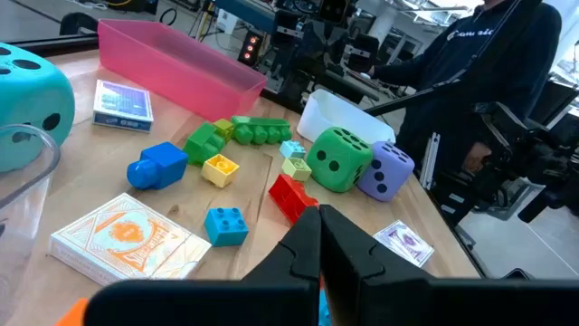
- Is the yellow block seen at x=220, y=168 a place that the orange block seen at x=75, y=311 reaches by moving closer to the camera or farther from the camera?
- farther
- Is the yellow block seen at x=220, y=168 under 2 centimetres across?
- nope
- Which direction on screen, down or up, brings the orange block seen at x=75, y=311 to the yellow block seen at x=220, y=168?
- up
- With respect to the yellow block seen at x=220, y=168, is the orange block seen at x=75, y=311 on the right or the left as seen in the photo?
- left
